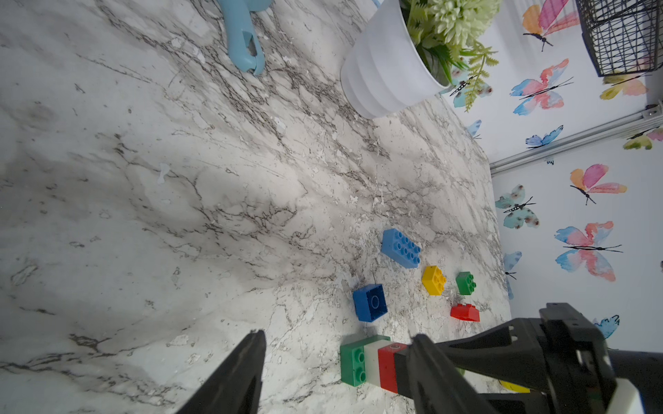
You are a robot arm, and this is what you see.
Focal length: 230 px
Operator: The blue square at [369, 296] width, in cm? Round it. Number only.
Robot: 4
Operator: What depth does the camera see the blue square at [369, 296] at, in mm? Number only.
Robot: 269
